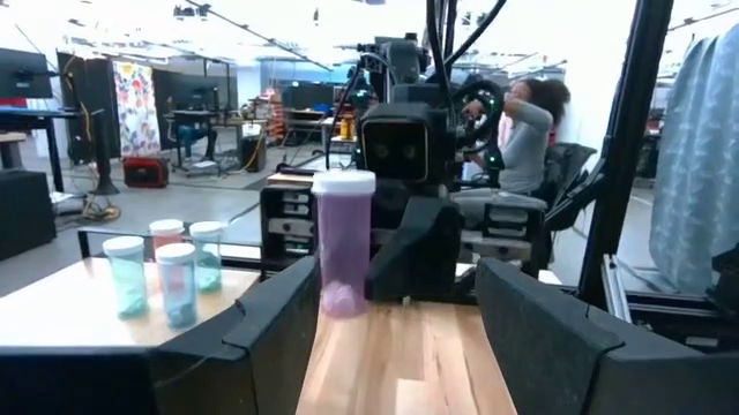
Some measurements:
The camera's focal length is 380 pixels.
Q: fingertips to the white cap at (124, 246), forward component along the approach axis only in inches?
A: Depth-wise, along the approach, the white cap at (124, 246) lies in front of the fingers by 6.6 in.
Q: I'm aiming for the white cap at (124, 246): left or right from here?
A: To line up with the white cap at (124, 246), the gripper must shift left.
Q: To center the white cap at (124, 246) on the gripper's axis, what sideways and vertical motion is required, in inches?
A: In the gripper's own frame, pointing the fingers straight at the white cap at (124, 246) calls for a shift of 8.1 in to the left and 2.8 in down.
